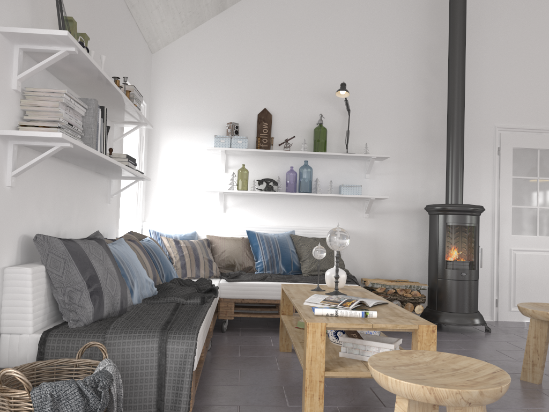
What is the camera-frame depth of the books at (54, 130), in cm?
221.2
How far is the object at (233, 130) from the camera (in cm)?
482.0
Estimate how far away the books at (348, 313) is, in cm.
240.4
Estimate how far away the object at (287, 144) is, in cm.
482.3
